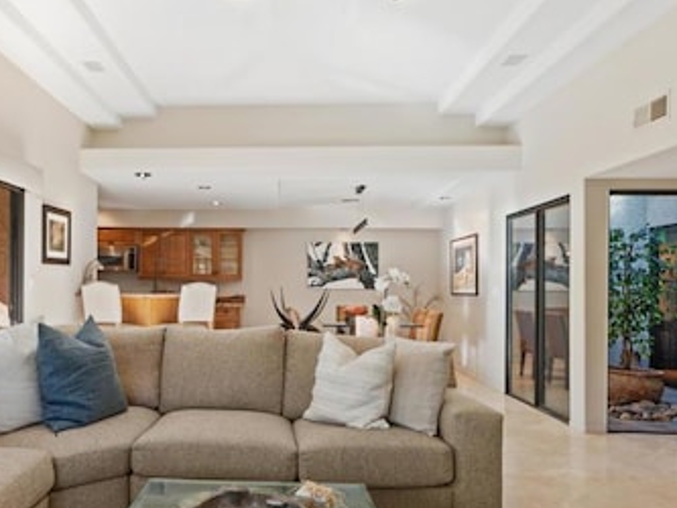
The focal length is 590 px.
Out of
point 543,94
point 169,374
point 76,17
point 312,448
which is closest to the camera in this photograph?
point 312,448

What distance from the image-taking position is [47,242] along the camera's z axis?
16.3ft

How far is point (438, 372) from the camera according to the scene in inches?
113

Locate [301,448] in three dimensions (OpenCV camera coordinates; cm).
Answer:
(-17, 85, 256)

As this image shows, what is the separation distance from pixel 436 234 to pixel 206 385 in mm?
7180

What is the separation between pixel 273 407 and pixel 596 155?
3153 mm

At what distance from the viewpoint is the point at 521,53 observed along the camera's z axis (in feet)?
15.1

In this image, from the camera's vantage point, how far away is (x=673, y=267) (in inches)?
207

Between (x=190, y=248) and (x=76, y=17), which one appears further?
(x=190, y=248)

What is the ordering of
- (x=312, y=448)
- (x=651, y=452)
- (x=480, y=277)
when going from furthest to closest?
(x=480, y=277), (x=651, y=452), (x=312, y=448)

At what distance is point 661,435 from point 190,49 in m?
4.67

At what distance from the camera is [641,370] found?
541 cm

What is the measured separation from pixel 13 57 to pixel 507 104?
4.20 m

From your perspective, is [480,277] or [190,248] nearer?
[480,277]

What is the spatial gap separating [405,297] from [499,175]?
3.40 metres

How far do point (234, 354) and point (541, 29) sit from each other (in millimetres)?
2963

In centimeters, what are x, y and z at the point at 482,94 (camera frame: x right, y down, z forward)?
(123, -141, 555)

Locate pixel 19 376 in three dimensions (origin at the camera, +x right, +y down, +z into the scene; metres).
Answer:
(-1.51, 0.58, 2.55)

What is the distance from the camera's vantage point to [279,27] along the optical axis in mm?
4163

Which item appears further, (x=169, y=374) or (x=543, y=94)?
(x=543, y=94)

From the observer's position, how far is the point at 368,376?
2888 mm

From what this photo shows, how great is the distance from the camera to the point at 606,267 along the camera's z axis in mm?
4903

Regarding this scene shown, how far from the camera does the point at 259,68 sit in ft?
16.1
